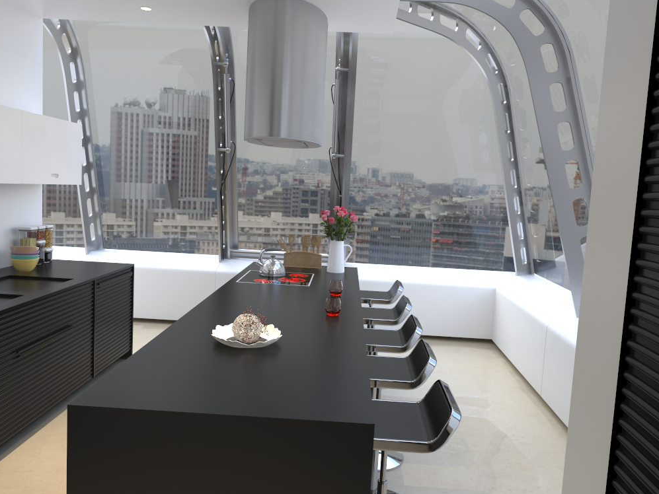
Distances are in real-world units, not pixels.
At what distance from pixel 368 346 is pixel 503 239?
12.8ft

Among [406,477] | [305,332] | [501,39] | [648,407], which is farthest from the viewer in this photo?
[501,39]

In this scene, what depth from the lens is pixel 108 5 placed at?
448 centimetres

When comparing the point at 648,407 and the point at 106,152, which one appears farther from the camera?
the point at 106,152

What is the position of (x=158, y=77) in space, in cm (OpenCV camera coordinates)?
(-180, -179, 621)

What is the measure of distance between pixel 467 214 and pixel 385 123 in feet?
4.58

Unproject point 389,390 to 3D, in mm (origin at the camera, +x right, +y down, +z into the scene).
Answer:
(487, 1164, 4745)

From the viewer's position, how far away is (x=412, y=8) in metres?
4.95

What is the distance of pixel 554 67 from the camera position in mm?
4670

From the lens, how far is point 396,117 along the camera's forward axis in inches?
246

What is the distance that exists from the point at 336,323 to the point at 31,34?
11.9 ft

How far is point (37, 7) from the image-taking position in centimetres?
464

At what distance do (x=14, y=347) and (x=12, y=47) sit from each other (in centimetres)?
251

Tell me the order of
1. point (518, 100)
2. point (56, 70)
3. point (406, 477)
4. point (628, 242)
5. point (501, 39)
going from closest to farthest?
point (628, 242) → point (406, 477) → point (501, 39) → point (518, 100) → point (56, 70)

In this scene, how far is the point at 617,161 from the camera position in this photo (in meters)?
1.22

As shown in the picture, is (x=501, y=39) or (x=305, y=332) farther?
(x=501, y=39)

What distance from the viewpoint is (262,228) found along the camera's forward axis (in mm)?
6796

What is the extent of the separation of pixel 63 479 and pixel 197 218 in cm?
401

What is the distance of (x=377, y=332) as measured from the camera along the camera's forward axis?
3.59 metres

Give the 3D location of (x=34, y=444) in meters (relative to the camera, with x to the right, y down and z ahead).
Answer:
(-1.75, 1.17, 3.48)

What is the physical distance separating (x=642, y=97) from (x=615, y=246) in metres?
0.30

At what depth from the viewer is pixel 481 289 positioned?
636 cm

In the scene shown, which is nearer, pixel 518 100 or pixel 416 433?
pixel 416 433
